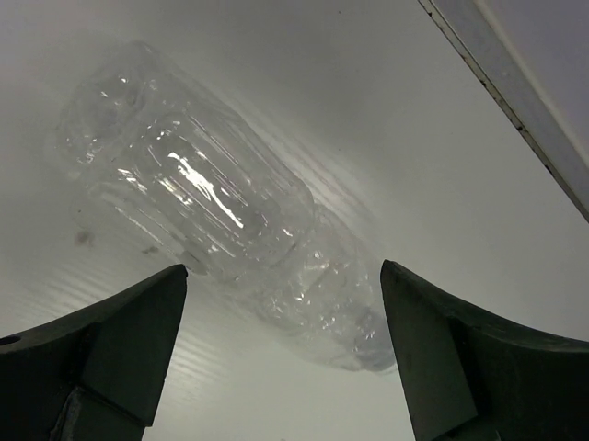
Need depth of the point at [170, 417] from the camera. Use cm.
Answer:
About 21.7 centimetres.
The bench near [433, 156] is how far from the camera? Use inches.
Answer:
About 9.2 inches.
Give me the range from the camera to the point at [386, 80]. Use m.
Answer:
About 0.210 metres.
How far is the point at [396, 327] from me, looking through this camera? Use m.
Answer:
About 0.128 metres.
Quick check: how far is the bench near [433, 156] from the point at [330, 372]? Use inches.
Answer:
About 6.3 inches.
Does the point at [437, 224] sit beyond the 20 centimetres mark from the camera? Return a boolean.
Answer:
True
